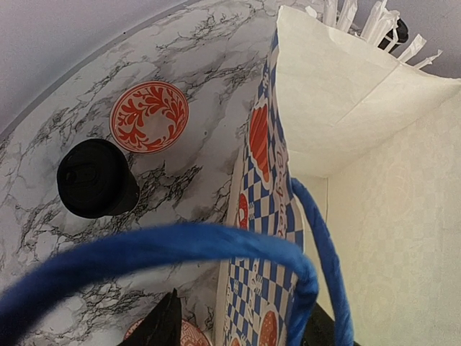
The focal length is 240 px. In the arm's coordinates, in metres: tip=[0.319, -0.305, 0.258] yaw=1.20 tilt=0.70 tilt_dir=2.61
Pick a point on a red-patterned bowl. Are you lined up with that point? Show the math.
Red-patterned bowl: pixel (149, 115)
Where the gripper would land if lowered straight down: (215, 260)
Error right in the image ≈ -0.106 m
Error up in the image ≈ 0.215 m
Image right, in the arm's axes = (cos(yaw), sin(yaw)) = (cos(1.20), sin(1.20)) = (0.362, 0.932)
Image up, in the arm's axes = (-sin(yaw), cos(yaw)) = (-0.932, 0.362)
Move = error right × image right + error up × image up = -0.106 × (0.362, 0.932) + 0.215 × (-0.932, 0.362) = (-0.239, -0.021) m
Goal = tip + move = (0.319, -0.305) + (-0.239, -0.021) = (0.080, -0.326) m
Distance to move = √((-0.239)² + (-0.021)²) = 0.240 m
Lined up (within 0.02 m)? 0.240 ≥ 0.02, so no
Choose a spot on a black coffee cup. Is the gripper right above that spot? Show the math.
Black coffee cup: pixel (98, 187)
Where the gripper would land if lowered straight down: (215, 260)
Error right in the image ≈ -0.126 m
Error up in the image ≈ 0.078 m
Image right, in the arm's axes = (cos(yaw), sin(yaw)) = (cos(1.20), sin(1.20)) = (0.362, 0.932)
Image up, in the arm's axes = (-sin(yaw), cos(yaw)) = (-0.932, 0.362)
Move = error right × image right + error up × image up = -0.126 × (0.362, 0.932) + 0.078 × (-0.932, 0.362) = (-0.118, -0.089) m
Goal = tip + move = (0.319, -0.305) + (-0.118, -0.089) = (0.201, -0.394) m
Distance to move = √((-0.118)² + (-0.089)²) = 0.148 m
Lined up (within 0.02 m)? 0.148 ≥ 0.02, so no
